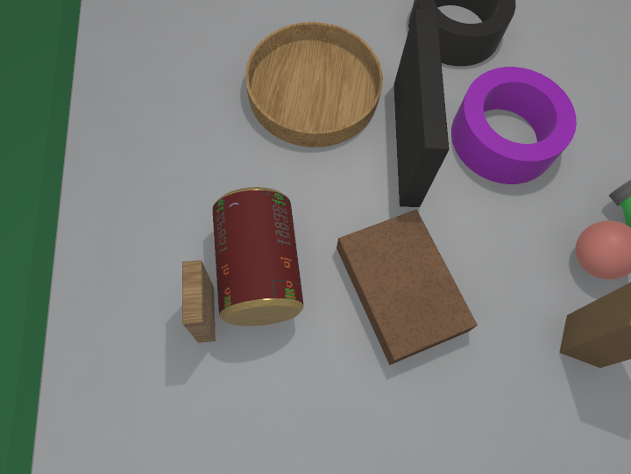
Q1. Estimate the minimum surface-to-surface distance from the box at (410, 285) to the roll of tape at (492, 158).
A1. 3.6 inches

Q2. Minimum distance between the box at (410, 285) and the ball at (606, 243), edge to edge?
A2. 4.9 inches

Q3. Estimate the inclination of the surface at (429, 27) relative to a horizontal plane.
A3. 0°

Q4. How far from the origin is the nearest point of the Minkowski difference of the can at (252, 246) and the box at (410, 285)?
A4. 1.7 inches

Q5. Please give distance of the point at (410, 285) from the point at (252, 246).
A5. 6.0 inches

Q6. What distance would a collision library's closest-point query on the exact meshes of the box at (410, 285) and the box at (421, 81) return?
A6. 0.6 inches

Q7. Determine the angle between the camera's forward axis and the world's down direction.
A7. 23°

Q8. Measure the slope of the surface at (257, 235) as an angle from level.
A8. 5°

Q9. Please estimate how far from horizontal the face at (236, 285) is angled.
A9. 30°

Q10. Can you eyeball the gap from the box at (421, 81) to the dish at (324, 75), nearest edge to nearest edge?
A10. 0.7 inches

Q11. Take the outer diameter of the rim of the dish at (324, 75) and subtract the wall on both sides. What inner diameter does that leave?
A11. 5.6 inches

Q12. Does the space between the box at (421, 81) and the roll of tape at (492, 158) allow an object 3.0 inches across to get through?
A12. no

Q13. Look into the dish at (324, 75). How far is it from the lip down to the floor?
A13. 0.9 inches

